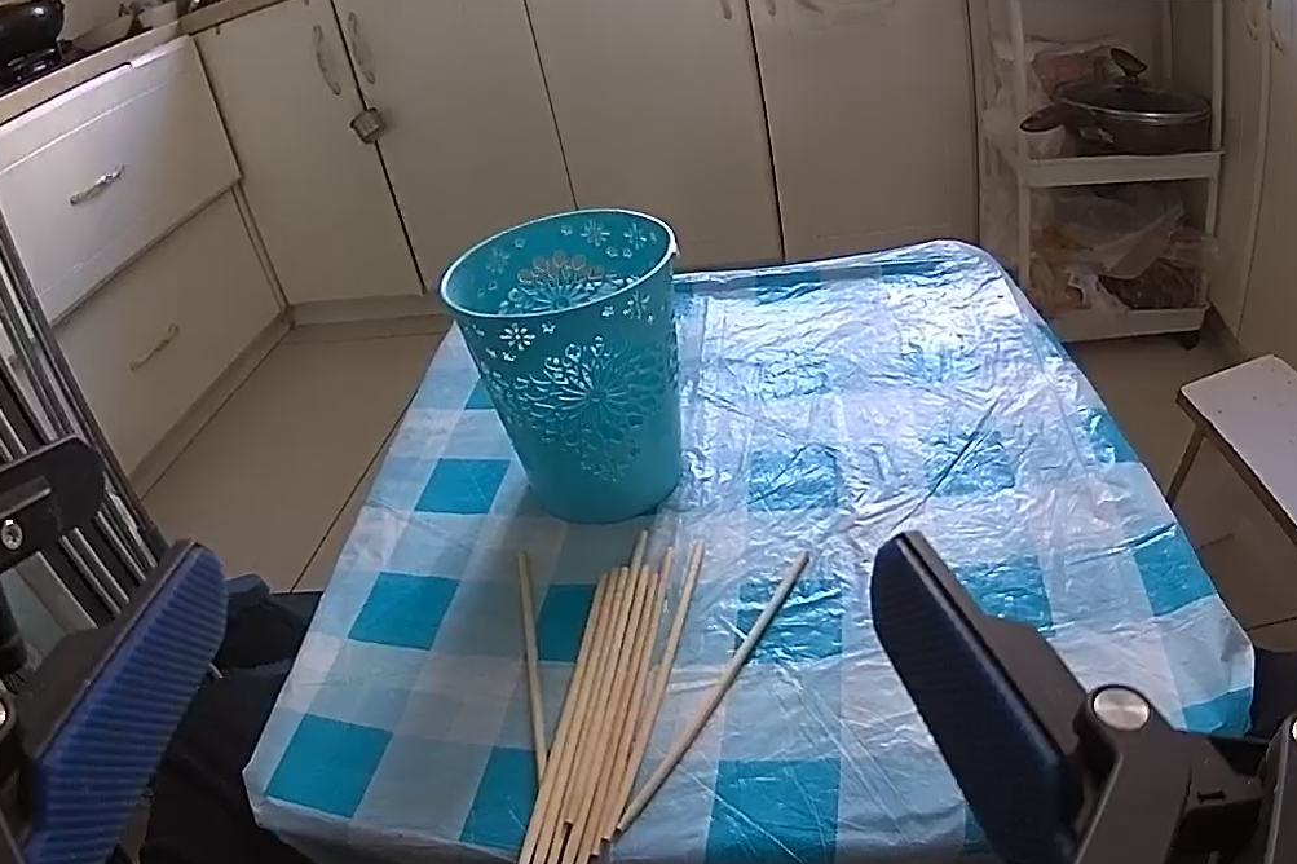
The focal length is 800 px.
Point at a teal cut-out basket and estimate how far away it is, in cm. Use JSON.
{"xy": [574, 343], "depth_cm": 40.9}
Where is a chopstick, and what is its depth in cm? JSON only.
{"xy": [768, 612], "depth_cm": 38.7}
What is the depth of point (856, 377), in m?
0.541
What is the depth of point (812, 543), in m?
0.424
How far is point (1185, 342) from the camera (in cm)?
100.4
